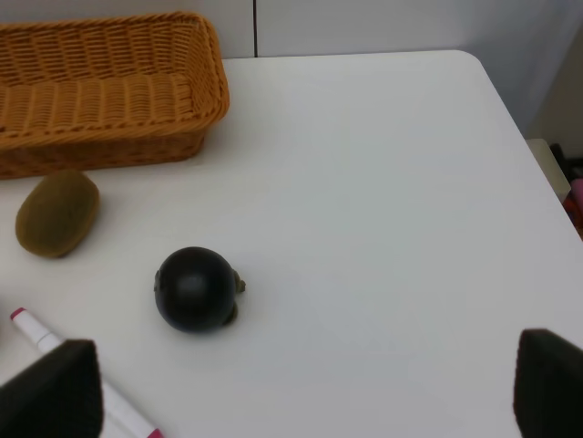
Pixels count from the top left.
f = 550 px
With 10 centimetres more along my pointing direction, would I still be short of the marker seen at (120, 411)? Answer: Yes.
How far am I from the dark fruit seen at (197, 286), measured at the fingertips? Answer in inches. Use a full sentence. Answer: Measured from the fingertips, the dark fruit seen at (197, 286) is 10.9 inches away.
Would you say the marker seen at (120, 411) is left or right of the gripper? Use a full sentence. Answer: Relative to my fingers, the marker seen at (120, 411) is on my left.
